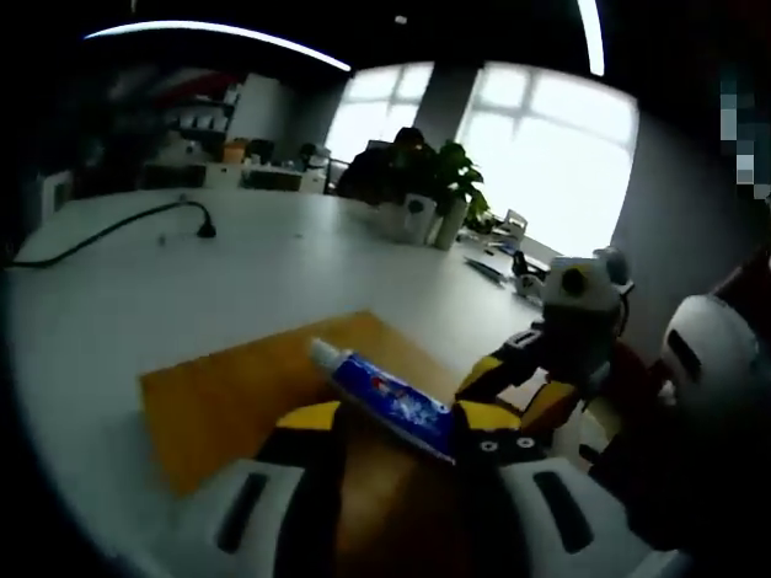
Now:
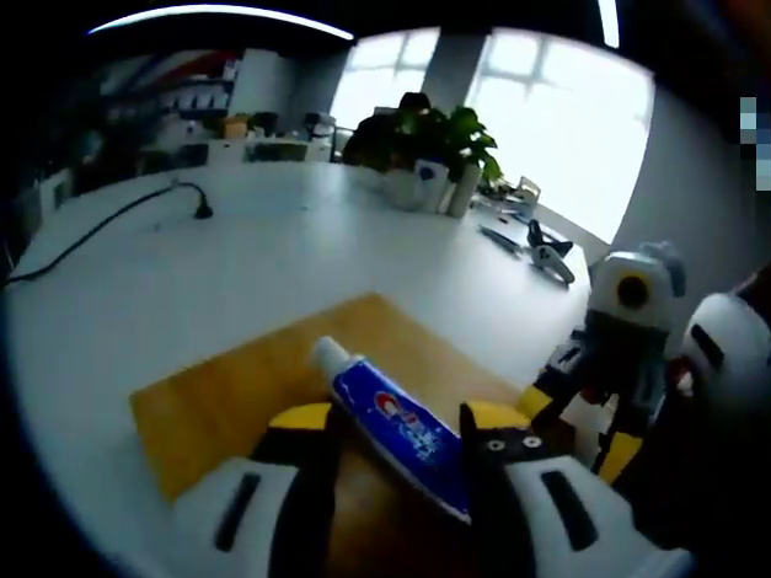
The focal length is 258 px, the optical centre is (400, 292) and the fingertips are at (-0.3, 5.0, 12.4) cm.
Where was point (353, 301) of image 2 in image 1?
[347, 314]
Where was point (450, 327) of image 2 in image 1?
[436, 342]
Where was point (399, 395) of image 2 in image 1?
[391, 380]
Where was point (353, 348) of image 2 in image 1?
[345, 346]
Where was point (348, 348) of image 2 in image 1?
[341, 345]
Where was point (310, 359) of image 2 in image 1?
[309, 358]
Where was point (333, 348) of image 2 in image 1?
[329, 346]
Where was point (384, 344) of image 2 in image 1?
[376, 351]
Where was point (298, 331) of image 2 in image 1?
[298, 335]
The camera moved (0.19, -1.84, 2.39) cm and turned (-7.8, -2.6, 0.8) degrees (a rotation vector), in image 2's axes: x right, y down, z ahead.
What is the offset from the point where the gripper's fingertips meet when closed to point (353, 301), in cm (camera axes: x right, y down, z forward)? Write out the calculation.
In image 1: (347, 314)
Lens distortion: small
Without the rotation = (347, 314) rotated by (7.8, 2.6, -0.8) degrees = (359, 279)
Shift in y = 279 - 301 = -22 px
Pixels from centre = 279 - 292 = -13 px
Depth = (focal length * move down - pixels from centre * move ahead) / shift = (258 * (-1.84) - (-13) * 2.39) / (-22) = (-474.72 - (-31.07)) / (-22) = -443.65 / (-22) = 20.2 cm
Right of the camera = (x - centre x) * depth / focal length = (353 - 400) * 20.2 / 258 = -3.7 cm
Down from the camera = (y - centre y) * depth / focal length = (301 - 292) * 20.2 / 258 = 0.7 cm
From the fingertips = (right, down, depth) - fingertips = (-3.7, 0.7, 20.2) - (-0.3, 5.0, 12.4) = (-3.4, -4.3, 7.8) cm
Would the fingertips close on that exact spot? no
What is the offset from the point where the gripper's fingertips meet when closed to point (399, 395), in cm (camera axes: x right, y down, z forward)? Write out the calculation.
In image 1: (391, 380)
Lens distortion: small
Without the rotation = (391, 380) rotated by (7.8, 2.6, -0.8) degrees = (404, 342)
Shift in y = 342 - 395 = -53 px
Pixels from centre = 342 - 292 = 50 px
Depth = (focal length * move down - pixels from centre * move ahead) / shift = (258 * (-1.84) - 50 * 2.39) / (-53) = (-474.72 - 119.5) / (-53) = -594.22 / (-53) = 11.2 cm
Right of the camera ≈ -0.1 cm
Down from the camera ≈ 4.7 cm
From the fingertips = (right, down, depth) - fingertips = (-0.1, 4.7, 11.2) - (-0.3, 5.0, 12.4) = (0.2, -0.3, -1.2) cm
Would the fingertips close on that exact spot? yes
